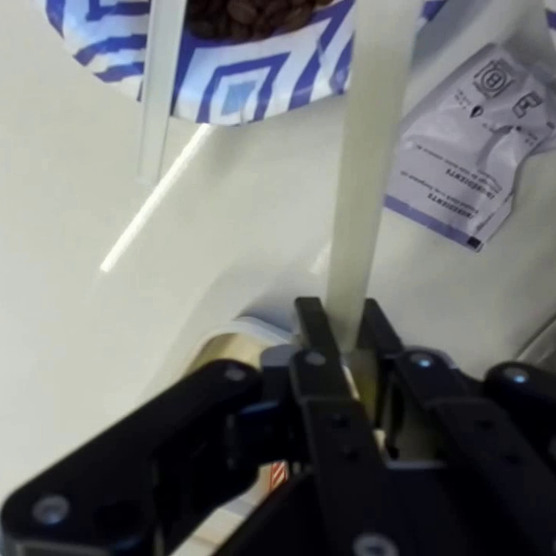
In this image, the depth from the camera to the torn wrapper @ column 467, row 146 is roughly 22 cm.
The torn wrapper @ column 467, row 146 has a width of 7 cm.
